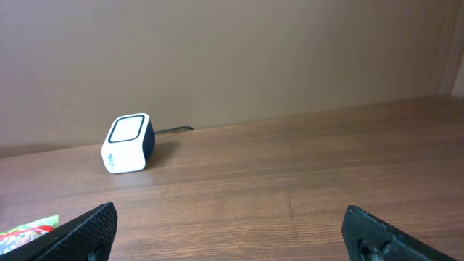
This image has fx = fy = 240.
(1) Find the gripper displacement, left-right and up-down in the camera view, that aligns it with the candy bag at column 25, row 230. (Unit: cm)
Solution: 30.1 to the left and 20.5 down
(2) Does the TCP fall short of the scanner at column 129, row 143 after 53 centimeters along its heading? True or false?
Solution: False
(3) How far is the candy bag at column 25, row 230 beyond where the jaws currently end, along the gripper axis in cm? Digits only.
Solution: 17.6
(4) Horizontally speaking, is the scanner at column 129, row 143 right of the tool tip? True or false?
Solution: False
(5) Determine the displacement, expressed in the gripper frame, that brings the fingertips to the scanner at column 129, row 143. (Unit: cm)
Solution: 20.8 to the left, 15.4 down and 35.2 forward
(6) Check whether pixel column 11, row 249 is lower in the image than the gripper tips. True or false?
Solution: True
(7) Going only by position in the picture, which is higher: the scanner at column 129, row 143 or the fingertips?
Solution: The scanner at column 129, row 143
